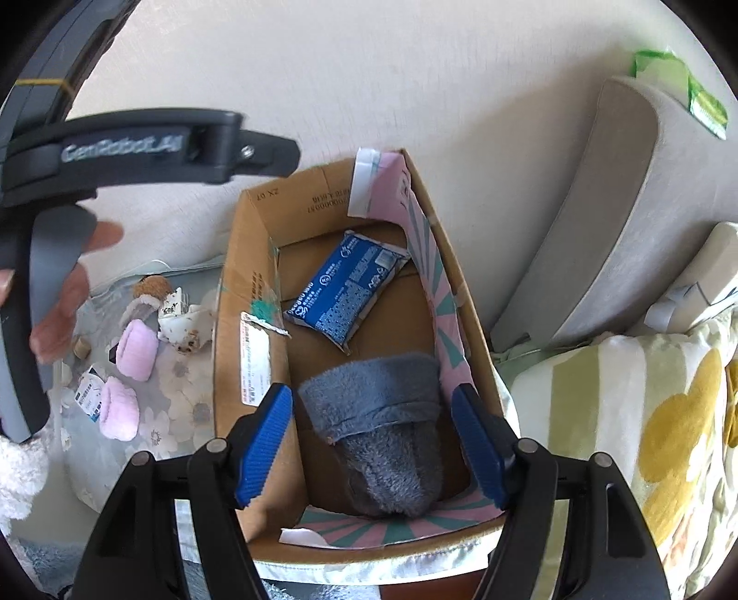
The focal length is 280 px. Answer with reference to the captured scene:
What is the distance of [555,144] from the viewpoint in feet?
0.789

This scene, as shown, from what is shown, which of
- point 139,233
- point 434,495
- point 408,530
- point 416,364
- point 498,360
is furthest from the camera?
point 498,360

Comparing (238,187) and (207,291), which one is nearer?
(238,187)

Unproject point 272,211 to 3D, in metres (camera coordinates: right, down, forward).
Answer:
(-0.098, -0.099, 0.259)

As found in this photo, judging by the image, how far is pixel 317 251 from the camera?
1.002 ft

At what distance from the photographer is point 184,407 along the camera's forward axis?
9.83 inches

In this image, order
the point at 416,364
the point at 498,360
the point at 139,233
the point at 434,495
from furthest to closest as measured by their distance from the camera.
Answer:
the point at 498,360 > the point at 139,233 > the point at 416,364 > the point at 434,495

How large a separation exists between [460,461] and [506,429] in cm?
13.2

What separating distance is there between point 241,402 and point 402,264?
0.626 ft

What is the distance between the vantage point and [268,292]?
0.789 feet

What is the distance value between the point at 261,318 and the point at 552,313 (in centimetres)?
39.5

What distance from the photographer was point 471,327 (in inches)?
5.92

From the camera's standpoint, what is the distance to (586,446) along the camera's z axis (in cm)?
24.1

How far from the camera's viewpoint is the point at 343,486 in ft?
0.626

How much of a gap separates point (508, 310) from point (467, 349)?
0.436 m

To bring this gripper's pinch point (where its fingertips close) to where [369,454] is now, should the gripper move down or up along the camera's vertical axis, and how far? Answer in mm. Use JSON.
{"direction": "down", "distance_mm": 57}

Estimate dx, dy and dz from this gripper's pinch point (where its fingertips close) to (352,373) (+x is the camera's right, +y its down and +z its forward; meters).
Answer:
(-0.014, 0.006, 0.061)

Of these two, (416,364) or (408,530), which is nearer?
(408,530)

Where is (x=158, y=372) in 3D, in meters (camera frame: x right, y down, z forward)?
(-0.263, 0.076, 0.273)

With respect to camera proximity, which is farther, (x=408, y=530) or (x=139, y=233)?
(x=139, y=233)

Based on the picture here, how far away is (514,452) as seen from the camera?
69 mm

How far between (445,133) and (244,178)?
0.693 feet

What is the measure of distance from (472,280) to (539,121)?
28.8cm

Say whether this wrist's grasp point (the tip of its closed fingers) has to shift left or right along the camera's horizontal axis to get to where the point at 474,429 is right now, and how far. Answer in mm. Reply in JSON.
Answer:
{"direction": "right", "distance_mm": 35}

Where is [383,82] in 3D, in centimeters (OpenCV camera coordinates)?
(1.1, -19.8, 18.5)

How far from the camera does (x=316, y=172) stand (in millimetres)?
242

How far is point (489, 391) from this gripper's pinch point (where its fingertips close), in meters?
0.060
